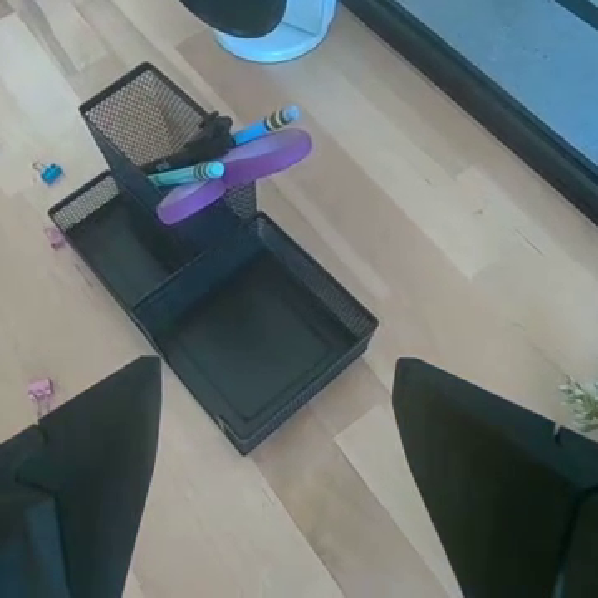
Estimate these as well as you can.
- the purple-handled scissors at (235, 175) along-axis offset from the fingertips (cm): 16.2
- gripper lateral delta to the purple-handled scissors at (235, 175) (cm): 1.1 left
